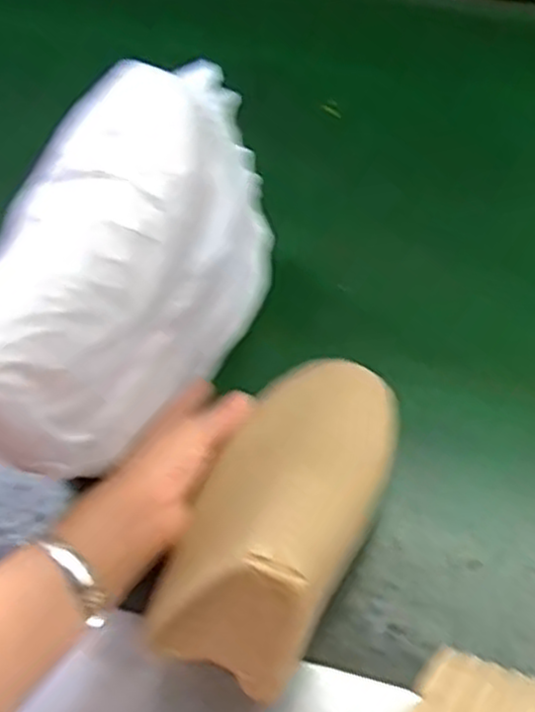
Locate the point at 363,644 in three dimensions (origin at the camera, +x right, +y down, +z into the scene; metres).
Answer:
(0.060, 0.178, 0.485)

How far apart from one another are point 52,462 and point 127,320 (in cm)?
8.1

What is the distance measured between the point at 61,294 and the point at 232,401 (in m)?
0.180

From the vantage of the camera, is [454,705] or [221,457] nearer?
[454,705]

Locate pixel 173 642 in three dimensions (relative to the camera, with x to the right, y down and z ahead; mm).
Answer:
(-47, 143, 397)

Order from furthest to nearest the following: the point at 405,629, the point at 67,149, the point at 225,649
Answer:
1. the point at 405,629
2. the point at 67,149
3. the point at 225,649

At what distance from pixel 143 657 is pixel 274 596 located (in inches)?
6.27

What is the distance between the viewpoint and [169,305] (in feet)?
1.381

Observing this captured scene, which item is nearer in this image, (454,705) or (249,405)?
(454,705)

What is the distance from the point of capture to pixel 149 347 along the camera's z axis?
0.420 metres

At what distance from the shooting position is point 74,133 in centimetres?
44.3

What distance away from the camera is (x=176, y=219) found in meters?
0.402

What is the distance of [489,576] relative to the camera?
1.647 feet

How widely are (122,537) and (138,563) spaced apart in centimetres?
1.9

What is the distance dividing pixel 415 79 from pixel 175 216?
2.333 ft

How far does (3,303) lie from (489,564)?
1.154ft

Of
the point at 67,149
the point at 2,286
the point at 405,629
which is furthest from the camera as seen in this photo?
the point at 405,629

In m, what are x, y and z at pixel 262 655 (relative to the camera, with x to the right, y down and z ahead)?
(-0.002, 0.143, 0.379)

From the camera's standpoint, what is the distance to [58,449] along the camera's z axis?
0.394 m

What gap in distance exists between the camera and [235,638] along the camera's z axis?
1.249ft

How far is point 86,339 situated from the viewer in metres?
0.371

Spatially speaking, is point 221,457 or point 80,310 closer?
point 80,310

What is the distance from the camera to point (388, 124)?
1022 millimetres
